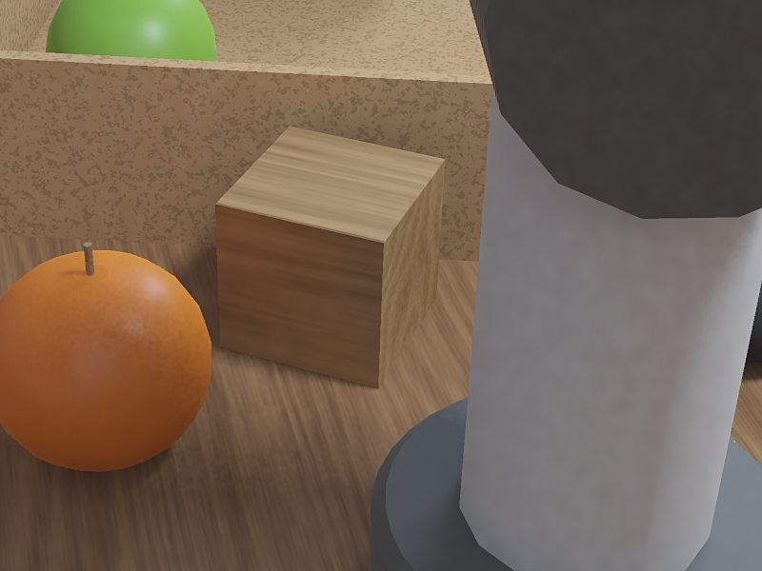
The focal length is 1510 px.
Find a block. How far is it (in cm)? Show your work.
Location: (329, 254)
Endpoints: (301, 367), (349, 139)
Span in pixels = sqrt((349 - 301)**2 + (367 - 139)**2) = 233 px
Actual span ~ 8.2 cm
Distance = focal length * actual span / span in pixels = 1510 * 8.2 / 233 = 53.1 cm
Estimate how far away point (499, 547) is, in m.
0.392
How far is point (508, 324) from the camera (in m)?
0.356
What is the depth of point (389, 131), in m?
0.548
